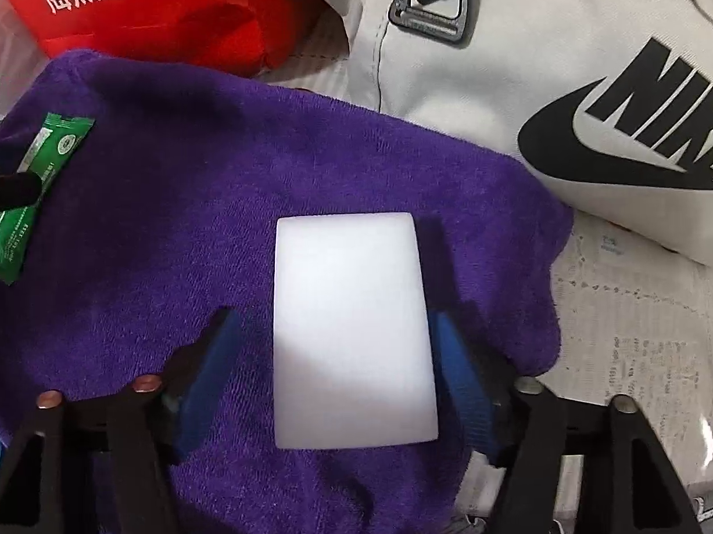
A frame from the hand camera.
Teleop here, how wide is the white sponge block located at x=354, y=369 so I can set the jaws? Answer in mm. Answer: Around 48 millimetres across.
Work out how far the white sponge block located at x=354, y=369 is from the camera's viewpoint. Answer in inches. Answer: Somewhere near 4.0 inches.
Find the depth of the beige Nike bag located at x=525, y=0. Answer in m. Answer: About 0.095 metres from the camera.
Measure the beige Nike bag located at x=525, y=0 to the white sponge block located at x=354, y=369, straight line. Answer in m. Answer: About 0.137 metres.
